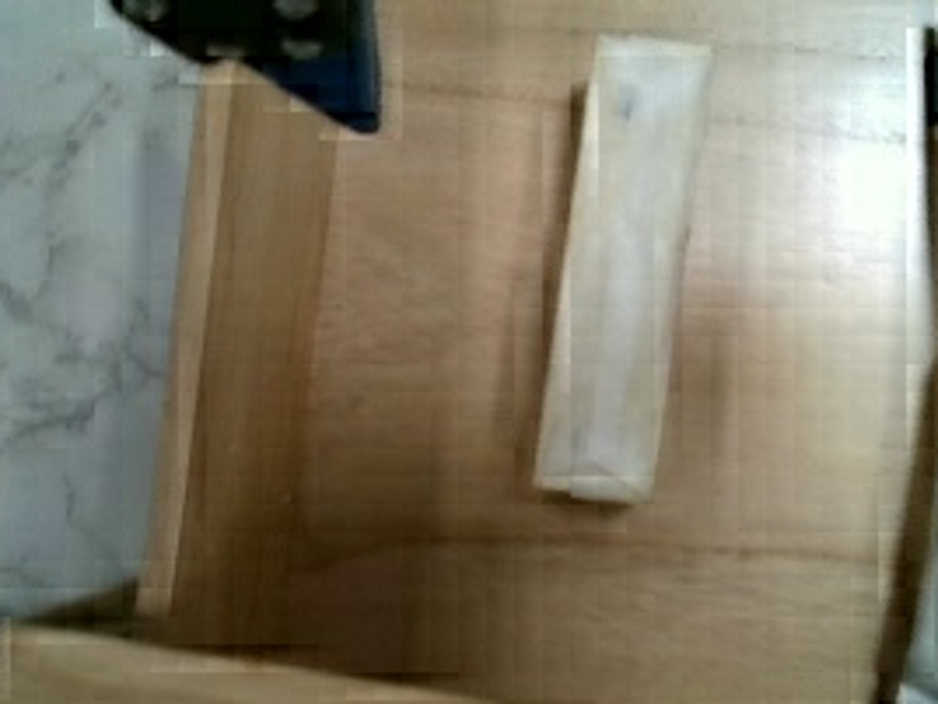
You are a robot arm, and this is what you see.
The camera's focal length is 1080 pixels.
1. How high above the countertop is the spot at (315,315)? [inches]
1.4 inches
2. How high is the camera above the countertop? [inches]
13.6 inches
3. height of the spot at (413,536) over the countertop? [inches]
1.3 inches
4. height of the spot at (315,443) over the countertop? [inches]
1.3 inches
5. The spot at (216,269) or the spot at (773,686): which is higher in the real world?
the spot at (216,269)
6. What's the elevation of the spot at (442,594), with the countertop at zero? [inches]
1.3 inches
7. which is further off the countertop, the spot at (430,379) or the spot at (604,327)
the spot at (604,327)
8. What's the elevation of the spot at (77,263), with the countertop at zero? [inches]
0.0 inches
